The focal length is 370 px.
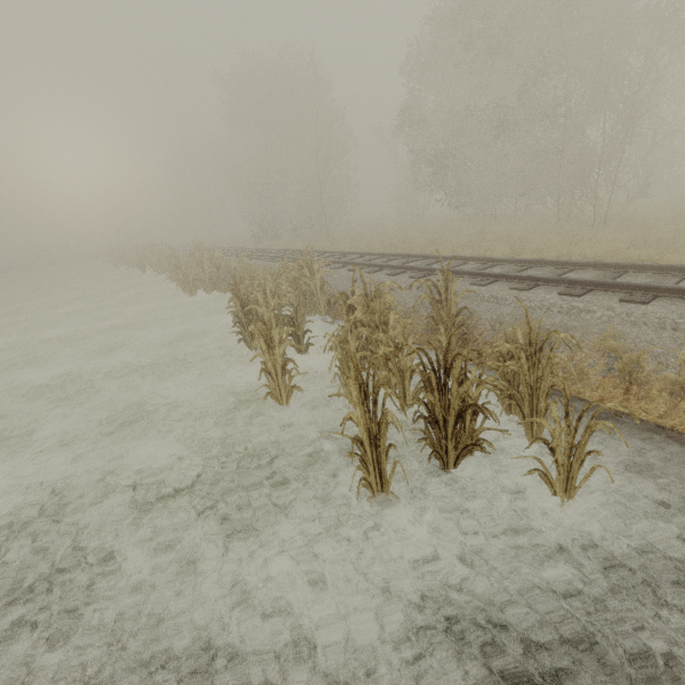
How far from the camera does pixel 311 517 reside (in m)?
3.97

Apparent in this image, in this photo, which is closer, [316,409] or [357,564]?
[357,564]

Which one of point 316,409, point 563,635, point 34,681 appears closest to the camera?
point 563,635

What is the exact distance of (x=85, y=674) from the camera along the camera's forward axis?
283 centimetres

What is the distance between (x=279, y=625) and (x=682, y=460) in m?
4.31

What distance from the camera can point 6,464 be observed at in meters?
5.76

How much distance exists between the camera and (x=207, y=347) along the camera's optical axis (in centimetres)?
988

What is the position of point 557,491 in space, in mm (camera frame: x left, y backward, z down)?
(-2078, -3531, 1439)

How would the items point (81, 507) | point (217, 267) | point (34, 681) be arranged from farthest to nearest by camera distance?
point (217, 267) → point (81, 507) → point (34, 681)

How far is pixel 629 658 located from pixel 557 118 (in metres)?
20.3

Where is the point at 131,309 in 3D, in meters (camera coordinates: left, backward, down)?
(9.25, -16.05, -1.43)

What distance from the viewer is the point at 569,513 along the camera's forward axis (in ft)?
11.6

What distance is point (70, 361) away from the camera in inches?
405

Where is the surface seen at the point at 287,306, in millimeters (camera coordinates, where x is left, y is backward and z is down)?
(1840, -12094, -1195)

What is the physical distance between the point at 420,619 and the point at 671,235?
44.8 feet

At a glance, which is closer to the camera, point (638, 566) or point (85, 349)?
point (638, 566)

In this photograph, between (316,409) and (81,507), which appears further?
(316,409)

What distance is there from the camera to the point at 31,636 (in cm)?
316

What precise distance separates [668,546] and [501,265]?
8.06 m

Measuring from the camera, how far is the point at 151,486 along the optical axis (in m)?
4.79

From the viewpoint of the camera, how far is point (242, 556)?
3.64 meters
